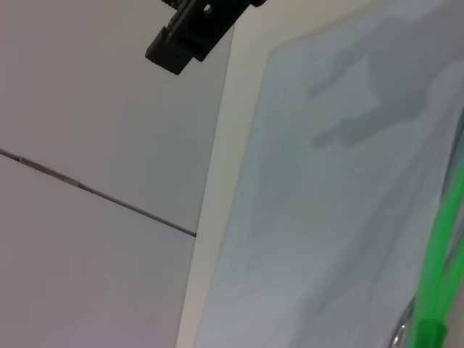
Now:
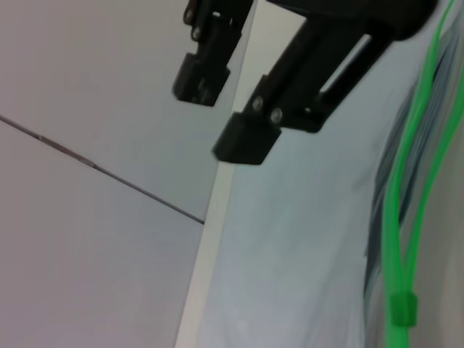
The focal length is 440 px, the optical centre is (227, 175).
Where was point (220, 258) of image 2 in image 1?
[214, 272]
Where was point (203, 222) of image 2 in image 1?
[195, 235]
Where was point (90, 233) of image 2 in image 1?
[79, 256]
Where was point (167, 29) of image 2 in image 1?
[147, 37]
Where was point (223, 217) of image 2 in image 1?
[215, 229]
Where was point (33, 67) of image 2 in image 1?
[9, 85]
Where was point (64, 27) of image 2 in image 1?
[40, 42]
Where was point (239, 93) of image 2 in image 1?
[225, 100]
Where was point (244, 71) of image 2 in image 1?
[229, 76]
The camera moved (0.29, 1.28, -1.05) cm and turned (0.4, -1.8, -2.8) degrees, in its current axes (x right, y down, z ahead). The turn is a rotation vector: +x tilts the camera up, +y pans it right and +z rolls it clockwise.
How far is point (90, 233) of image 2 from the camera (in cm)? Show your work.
Match in image 1: (79, 256)
Lens distortion: small
Without the rotation = (79, 256) rotated by (-0.4, 1.8, 2.8) degrees = (90, 251)
Disparity in y = 251 - 233 = 18 px
Pixels from centre = 251 - 175 = 76 px
Depth = (focal length * move down - pixels from centre * move ahead) / disparity = (440 * 1.28 - 76 * (-1.05)) / 18 = (563.2 - (-79.8)) / 18 = 643 / 18 = 35.7 cm
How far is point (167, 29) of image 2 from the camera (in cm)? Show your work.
Match in image 1: (147, 37)
Lens distortion: small
Without the rotation = (147, 37) rotated by (-0.4, 1.8, 2.8) degrees = (168, 38)
Disparity in y = 38 - 29 = 9 px, too small to triangulate
Depth by eye: about 43.7 cm
